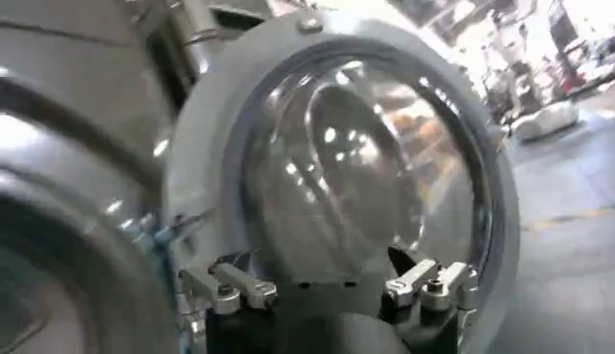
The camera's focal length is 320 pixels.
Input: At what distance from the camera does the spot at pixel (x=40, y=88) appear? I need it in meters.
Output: 0.321 m
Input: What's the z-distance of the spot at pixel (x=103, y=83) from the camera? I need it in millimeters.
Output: 379 mm
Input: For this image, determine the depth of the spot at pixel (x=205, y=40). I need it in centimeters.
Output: 49.5 cm
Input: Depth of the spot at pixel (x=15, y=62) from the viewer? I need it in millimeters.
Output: 314 mm
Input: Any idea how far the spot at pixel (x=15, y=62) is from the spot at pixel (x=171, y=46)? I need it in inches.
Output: 8.6 in
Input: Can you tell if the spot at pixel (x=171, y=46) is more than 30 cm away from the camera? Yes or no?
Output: Yes
